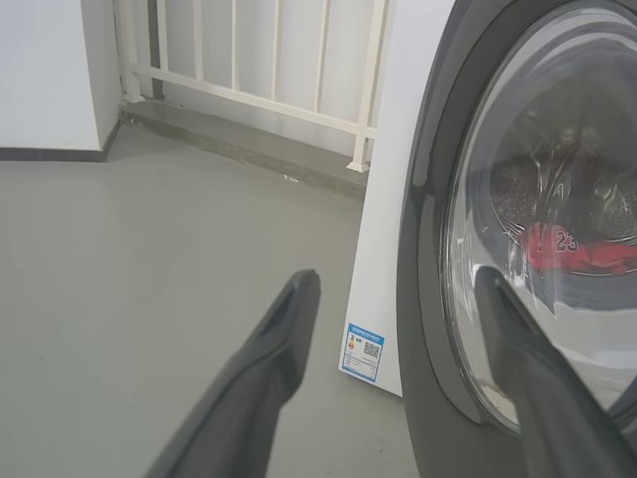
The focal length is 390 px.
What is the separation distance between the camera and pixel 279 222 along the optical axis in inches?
50.81

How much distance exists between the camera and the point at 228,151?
1643mm

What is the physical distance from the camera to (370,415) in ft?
2.280

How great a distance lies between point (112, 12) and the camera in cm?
161.5

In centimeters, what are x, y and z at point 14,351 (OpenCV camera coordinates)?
(-54.2, 20.4, 79.2)

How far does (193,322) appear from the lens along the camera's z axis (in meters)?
0.888

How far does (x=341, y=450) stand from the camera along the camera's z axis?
25.00 inches

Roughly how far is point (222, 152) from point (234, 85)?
264mm

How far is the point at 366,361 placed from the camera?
70.3 cm

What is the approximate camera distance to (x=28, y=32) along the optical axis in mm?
1406

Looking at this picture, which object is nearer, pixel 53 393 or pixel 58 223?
pixel 53 393

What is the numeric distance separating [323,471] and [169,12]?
1689 millimetres

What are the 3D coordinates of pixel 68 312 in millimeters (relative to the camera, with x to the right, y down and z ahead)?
(-504, 152, 895)

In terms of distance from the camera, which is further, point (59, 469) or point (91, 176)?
point (91, 176)

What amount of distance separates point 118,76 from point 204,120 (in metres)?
0.370

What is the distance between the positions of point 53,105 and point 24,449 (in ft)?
4.139

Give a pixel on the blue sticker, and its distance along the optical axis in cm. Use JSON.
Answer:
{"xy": [363, 352], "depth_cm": 69.7}

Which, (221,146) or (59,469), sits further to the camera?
(221,146)
